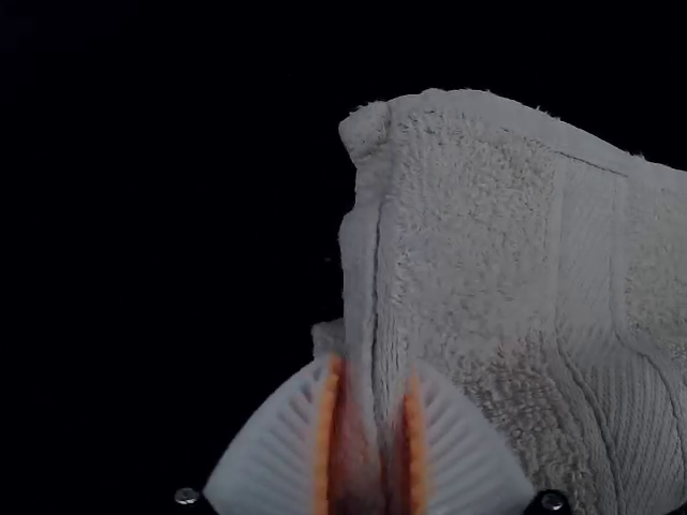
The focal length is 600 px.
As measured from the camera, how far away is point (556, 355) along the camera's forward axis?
0.494 ft

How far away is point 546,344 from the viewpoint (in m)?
0.151

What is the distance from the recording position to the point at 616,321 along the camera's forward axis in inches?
6.16

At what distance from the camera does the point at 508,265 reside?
0.153 meters

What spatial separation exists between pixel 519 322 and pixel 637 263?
1.83 inches

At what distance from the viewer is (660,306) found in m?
0.160

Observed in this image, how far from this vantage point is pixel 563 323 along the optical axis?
15.3 centimetres

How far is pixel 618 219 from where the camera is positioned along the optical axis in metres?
0.167

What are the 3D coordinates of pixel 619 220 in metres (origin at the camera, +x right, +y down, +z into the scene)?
(0.075, -0.015, 0.167)

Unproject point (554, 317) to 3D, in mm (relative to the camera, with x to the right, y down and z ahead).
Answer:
(49, 13, 153)

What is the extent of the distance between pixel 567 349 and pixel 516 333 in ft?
0.052

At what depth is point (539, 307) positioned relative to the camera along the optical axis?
0.502 feet

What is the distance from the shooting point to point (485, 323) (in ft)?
0.488

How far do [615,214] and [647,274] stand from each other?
0.021m

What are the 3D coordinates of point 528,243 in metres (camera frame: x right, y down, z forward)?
(0.042, -0.007, 0.156)

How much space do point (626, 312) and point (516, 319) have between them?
0.037 metres

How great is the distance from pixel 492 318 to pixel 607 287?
3.9 centimetres
